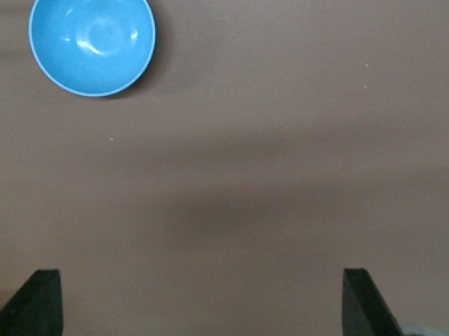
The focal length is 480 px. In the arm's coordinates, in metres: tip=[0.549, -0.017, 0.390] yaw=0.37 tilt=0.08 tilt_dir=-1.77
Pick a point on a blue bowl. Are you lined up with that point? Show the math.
Blue bowl: pixel (91, 28)
Spot straight below the gripper: (240, 99)
Offset right in the image ~ -0.166 m
Offset up in the image ~ 0.084 m
Image right, in the arm's axes = (cos(yaw), sin(yaw)) = (cos(0.37), sin(0.37)) = (0.932, 0.362)
Image up, in the arm's axes = (-sin(yaw), cos(yaw)) = (-0.362, 0.932)
Move = offset right * image right + offset up * image up = -0.166 * (0.932, 0.362) + 0.084 * (-0.362, 0.932) = (-0.185, 0.018) m
Target = tip + move = (0.549, -0.017) + (-0.185, 0.018) = (0.364, 0.001) m
Distance to move = sqrt((-0.185)**2 + 0.018**2) = 0.186 m
Lined up (within 0.02 m)? 0.186 >= 0.02, so no
